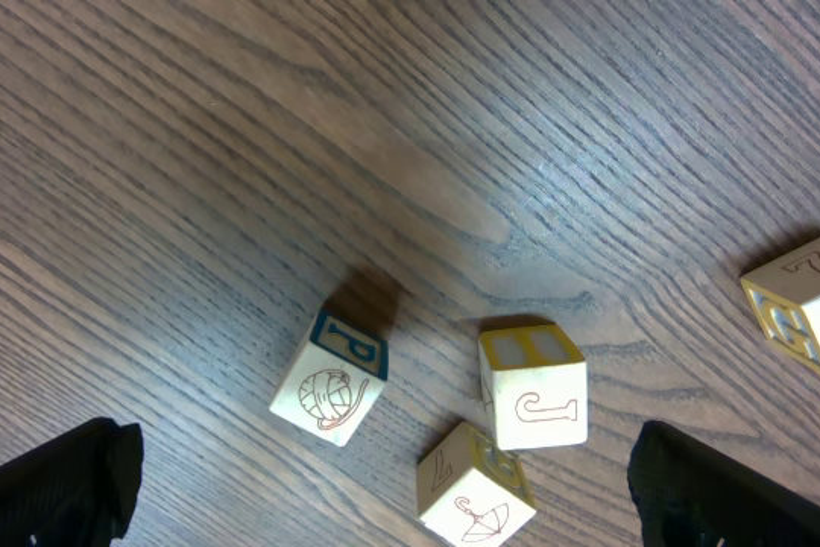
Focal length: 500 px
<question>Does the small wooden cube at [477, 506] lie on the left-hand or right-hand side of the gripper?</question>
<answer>right</answer>
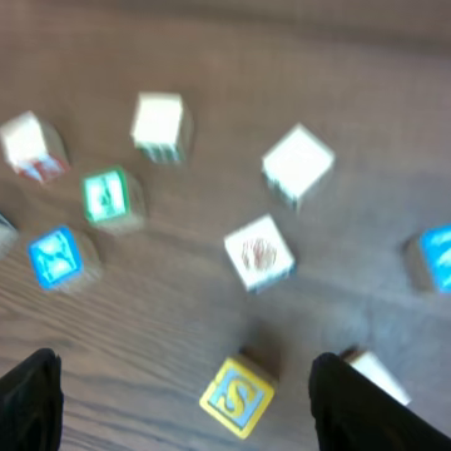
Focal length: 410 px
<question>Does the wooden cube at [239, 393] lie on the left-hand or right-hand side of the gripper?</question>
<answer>right</answer>
